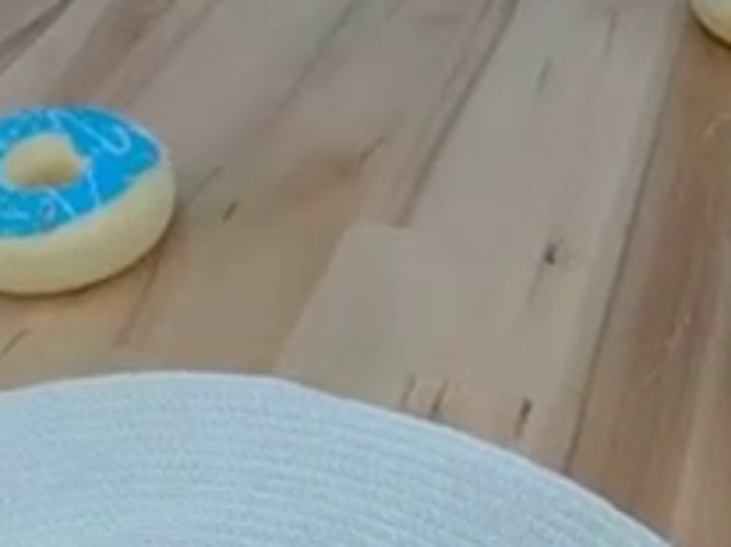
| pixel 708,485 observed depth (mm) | 321 |
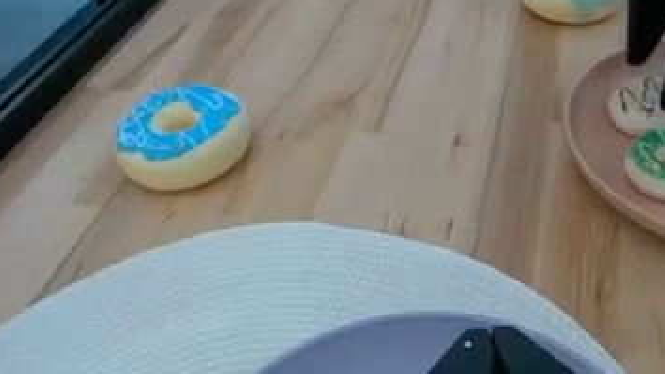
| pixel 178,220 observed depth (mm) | 382 |
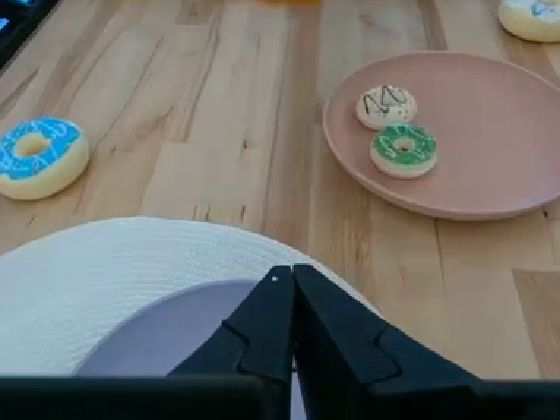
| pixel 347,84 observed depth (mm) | 417 |
